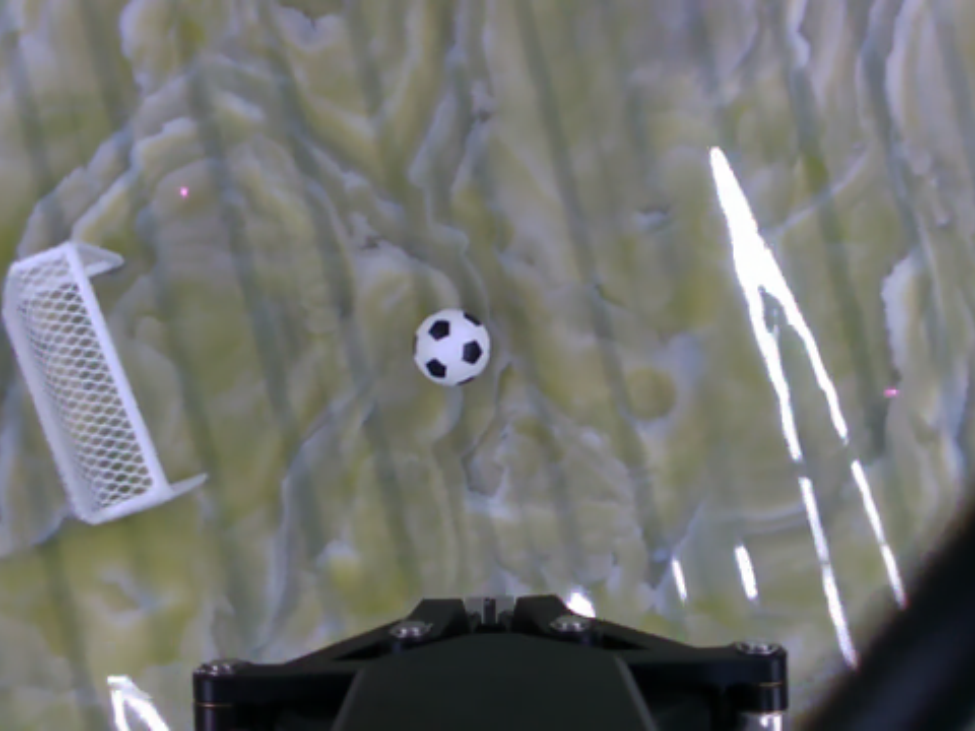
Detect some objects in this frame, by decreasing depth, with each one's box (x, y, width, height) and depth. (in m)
white toy soccer goal: [2, 242, 203, 282]; 0.433 m
black and white soccer ball: [414, 309, 78, 77]; 0.409 m

